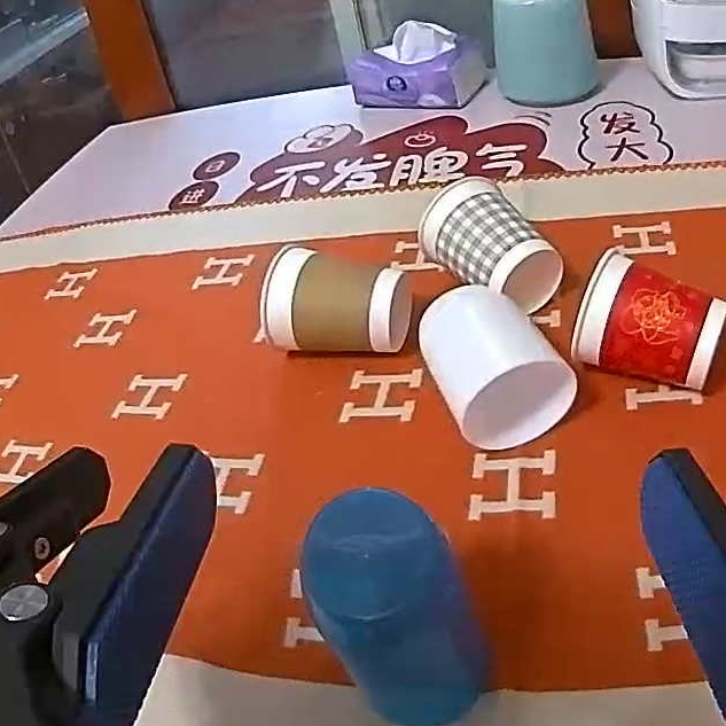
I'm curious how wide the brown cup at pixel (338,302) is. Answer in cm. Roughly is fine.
roughly 6 cm

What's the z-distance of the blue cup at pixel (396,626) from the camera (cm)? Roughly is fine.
roughly 22 cm

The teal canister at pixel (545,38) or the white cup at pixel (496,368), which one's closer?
the white cup

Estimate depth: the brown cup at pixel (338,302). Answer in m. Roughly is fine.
roughly 0.44 m

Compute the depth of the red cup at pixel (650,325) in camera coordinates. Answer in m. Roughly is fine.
roughly 0.37 m

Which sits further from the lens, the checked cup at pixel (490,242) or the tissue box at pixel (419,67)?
the tissue box

